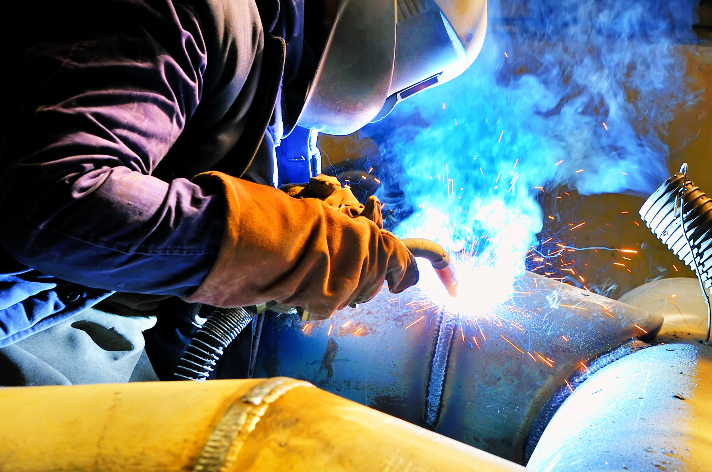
the welding torch located at (243,317) z distance from camera	71.1cm
